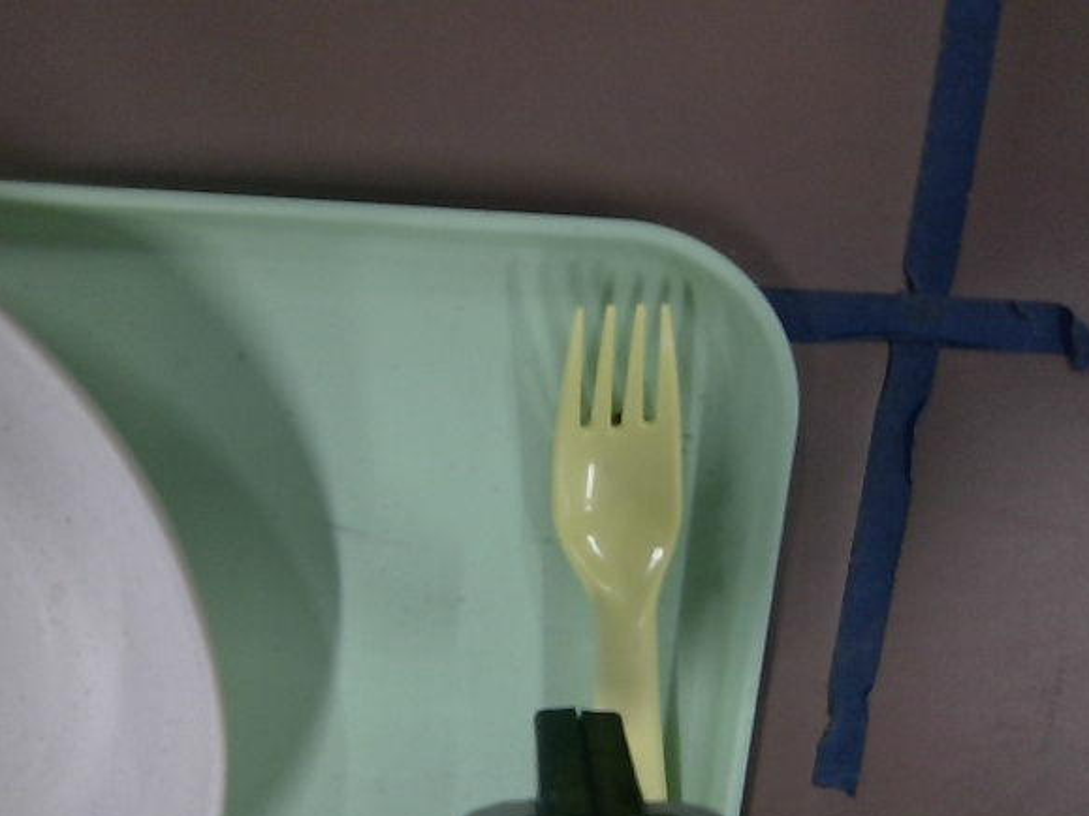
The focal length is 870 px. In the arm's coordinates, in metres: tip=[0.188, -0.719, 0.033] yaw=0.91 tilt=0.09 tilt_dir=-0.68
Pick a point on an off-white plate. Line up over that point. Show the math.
Off-white plate: pixel (68, 760)
Where the gripper would land: (571, 705)
Gap right in the picture ≈ -0.106 m
Gap up in the picture ≈ -0.009 m
Picture right, in the arm's axes = (cos(yaw), sin(yaw)) = (cos(0.91), sin(0.91)) = (0.614, 0.790)
Picture up, in the arm's axes = (-sin(yaw), cos(yaw)) = (-0.790, 0.614)
Move = gap right × picture right + gap up × picture up = -0.106 × (0.614, 0.790) + (-0.009) × (-0.790, 0.614) = (-0.058, -0.089) m
Target = tip + move = (0.188, -0.719) + (-0.058, -0.089) = (0.130, -0.808) m
Length of the move = √((-0.058)² + (-0.089)²) = 0.106 m
Already lined up (within 0.02 m)? 0.106 ≥ 0.02, so no
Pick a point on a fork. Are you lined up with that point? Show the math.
Fork: pixel (615, 455)
Where the gripper would land: (571, 705)
Gap right in the picture ≈ 0.008 m
Gap up in the picture ≈ 0.056 m
Picture right, in the arm's axes = (cos(yaw), sin(yaw)) = (cos(0.91), sin(0.91)) = (0.614, 0.790)
Picture up, in the arm's axes = (-sin(yaw), cos(yaw)) = (-0.790, 0.614)
Move = gap right × picture right + gap up × picture up = 0.008 × (0.614, 0.790) + 0.056 × (-0.790, 0.614) = (-0.039, 0.041) m
Target = tip + move = (0.188, -0.719) + (-0.039, 0.041) = (0.149, -0.678) m
Length of the move = √((-0.039)² + 0.041²) = 0.057 m
Lined up (within 0.02 m)? 0.057 ≥ 0.02, so no
